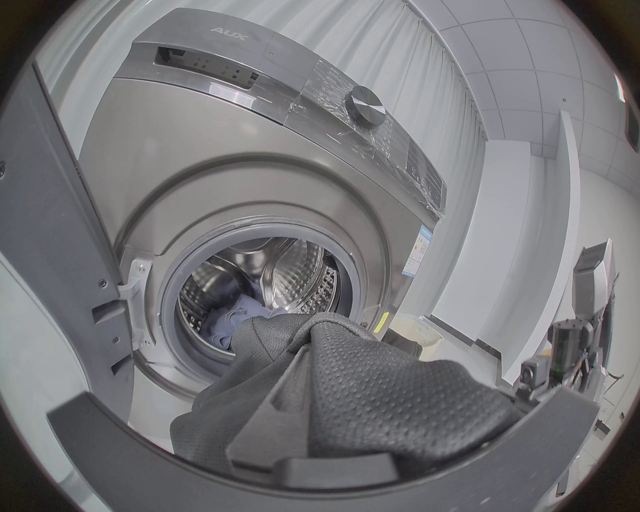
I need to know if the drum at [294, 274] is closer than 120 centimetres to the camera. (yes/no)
Yes.
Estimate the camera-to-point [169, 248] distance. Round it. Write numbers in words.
Fifteen centimetres.
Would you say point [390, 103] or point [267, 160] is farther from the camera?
Point [390, 103].
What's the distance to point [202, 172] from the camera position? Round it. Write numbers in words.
Fourteen centimetres.
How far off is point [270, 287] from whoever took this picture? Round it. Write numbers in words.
Fifty-four centimetres.
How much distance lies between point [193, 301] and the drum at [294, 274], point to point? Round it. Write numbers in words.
Thirty-four centimetres.
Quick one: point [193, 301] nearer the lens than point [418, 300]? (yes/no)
Yes.
